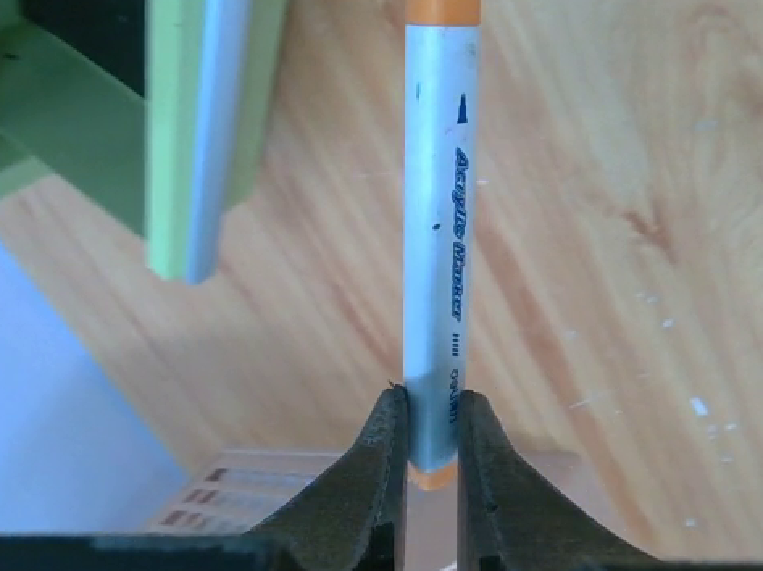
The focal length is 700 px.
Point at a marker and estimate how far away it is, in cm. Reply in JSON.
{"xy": [437, 178], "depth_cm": 11.5}
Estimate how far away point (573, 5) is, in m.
0.196
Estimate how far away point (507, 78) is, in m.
0.221
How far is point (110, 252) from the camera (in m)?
0.439
